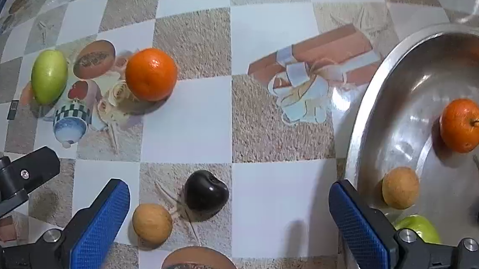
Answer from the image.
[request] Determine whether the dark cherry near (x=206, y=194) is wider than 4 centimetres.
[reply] no
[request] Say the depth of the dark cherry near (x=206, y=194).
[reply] 14.2 centimetres
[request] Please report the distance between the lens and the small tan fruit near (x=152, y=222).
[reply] 13.8 centimetres
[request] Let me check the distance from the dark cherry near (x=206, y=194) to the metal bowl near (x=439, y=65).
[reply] 18.8 centimetres
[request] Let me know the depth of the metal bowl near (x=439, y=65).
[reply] 14.1 centimetres
